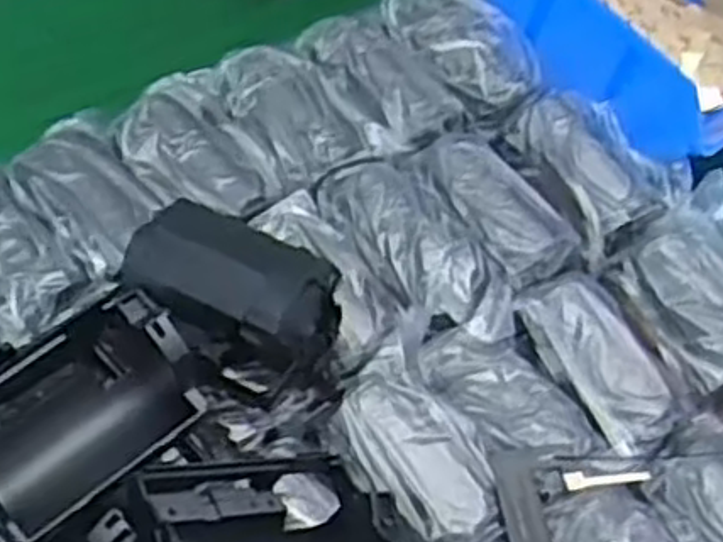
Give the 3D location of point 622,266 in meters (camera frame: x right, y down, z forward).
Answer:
(0.098, -0.001, 0.407)

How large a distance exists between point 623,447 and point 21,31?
35.6cm

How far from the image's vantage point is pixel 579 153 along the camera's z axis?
16.84 inches

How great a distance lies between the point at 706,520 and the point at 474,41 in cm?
21.4

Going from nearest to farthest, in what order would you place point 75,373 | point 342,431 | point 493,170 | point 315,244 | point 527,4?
point 75,373 < point 342,431 < point 315,244 < point 493,170 < point 527,4

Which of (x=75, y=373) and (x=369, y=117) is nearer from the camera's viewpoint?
(x=75, y=373)

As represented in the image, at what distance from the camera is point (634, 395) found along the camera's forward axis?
0.371 meters

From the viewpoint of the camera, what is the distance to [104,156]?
385 millimetres

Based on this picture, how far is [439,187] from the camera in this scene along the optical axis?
0.405m

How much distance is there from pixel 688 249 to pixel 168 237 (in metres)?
0.195

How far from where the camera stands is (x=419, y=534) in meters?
0.329

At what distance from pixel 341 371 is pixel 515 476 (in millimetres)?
68

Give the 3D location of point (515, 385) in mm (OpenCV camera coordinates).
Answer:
(52, 39, 360)

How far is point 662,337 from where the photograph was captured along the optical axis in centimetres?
39.9

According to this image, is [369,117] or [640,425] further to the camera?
[369,117]

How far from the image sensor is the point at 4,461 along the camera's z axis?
293mm

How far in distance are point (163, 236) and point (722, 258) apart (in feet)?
0.700

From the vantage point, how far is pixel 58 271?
1.155ft

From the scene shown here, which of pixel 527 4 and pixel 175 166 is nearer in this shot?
pixel 175 166

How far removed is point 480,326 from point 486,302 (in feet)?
0.040

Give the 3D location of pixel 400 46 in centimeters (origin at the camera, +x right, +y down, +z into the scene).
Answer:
(1.5, -9.3, 44.7)

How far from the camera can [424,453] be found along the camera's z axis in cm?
34.2

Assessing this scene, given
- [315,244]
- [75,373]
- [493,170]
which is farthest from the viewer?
[493,170]
